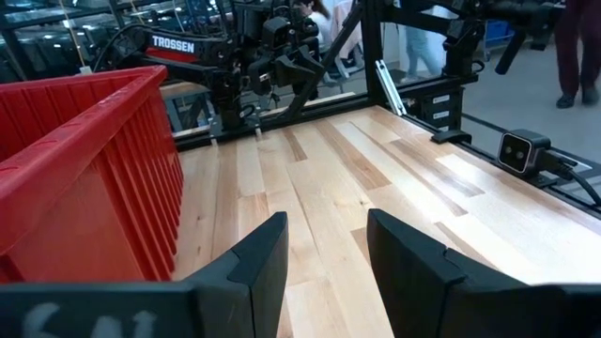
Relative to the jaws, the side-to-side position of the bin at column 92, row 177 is 14.4 centimeters left.
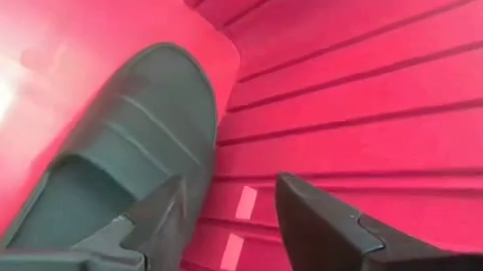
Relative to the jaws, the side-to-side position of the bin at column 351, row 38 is 8.4 centimeters right.
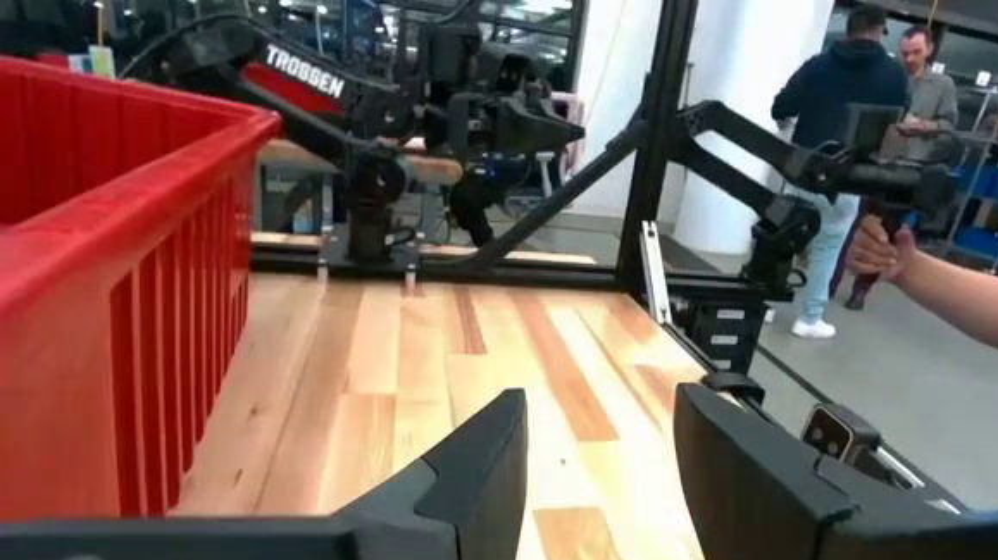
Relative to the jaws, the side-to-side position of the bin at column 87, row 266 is 13.2 centimeters left.
